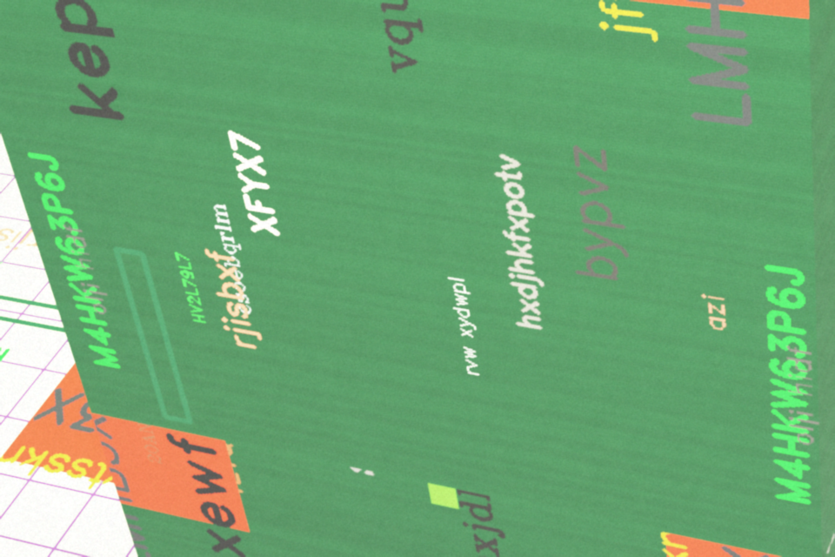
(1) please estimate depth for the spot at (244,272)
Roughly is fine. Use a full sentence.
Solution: The picture puts the spot at (244,272) at a depth of 48cm.
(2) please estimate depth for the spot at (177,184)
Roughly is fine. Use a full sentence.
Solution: The picture puts the spot at (177,184) at a depth of 47cm.
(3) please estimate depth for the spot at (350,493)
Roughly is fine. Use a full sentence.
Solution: The picture puts the spot at (350,493) at a depth of 51cm.
